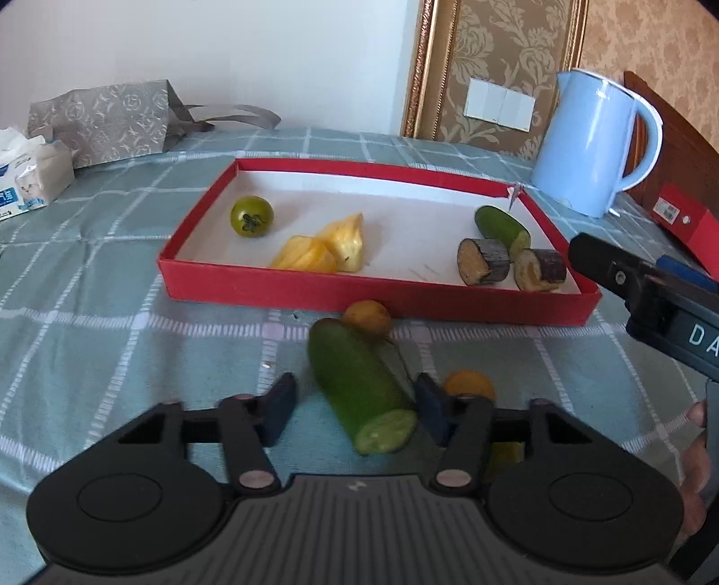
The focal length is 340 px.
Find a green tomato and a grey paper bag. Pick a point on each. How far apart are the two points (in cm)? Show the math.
Green tomato: at (252, 216), depth ≈ 24.0 cm
Grey paper bag: at (104, 122), depth ≈ 35.0 cm
Difference in the image plane ≈ 37.1 cm
Depth difference = 35.0 - 24.0 = 11.0 cm
Total distance = √(difference in the image plane² + depth difference²) = √(37.1² + 11.0²) = 38.7 cm
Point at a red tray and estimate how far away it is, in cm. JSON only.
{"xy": [360, 293], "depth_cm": 19.4}
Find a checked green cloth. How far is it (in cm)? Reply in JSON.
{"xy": [90, 338], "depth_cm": 16.7}
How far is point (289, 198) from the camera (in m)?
0.317
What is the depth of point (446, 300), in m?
0.199
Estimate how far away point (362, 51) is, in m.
0.587
